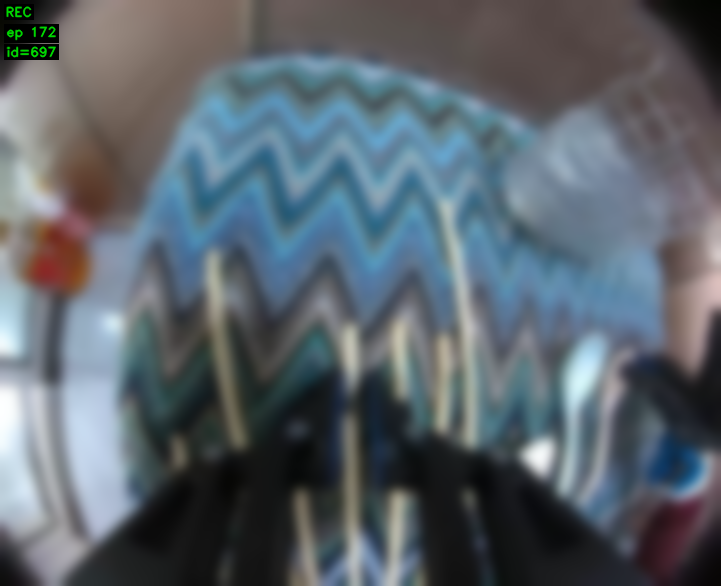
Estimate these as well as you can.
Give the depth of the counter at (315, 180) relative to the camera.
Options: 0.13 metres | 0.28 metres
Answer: 0.13 metres
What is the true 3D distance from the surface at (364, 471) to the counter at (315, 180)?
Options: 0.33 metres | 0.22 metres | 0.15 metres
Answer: 0.15 metres
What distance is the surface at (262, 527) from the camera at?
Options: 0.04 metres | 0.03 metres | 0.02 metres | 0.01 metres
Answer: 0.04 metres
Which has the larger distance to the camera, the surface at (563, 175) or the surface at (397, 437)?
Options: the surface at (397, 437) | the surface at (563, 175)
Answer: the surface at (563, 175)
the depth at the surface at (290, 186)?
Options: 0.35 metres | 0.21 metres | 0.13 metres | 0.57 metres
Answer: 0.13 metres
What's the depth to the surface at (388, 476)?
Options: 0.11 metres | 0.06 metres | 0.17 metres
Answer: 0.06 metres
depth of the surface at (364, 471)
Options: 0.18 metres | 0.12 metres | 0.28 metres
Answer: 0.12 metres
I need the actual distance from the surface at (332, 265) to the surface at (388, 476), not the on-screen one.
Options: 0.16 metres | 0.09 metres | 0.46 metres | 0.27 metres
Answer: 0.09 metres
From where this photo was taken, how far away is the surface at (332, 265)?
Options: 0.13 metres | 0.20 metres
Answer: 0.13 metres
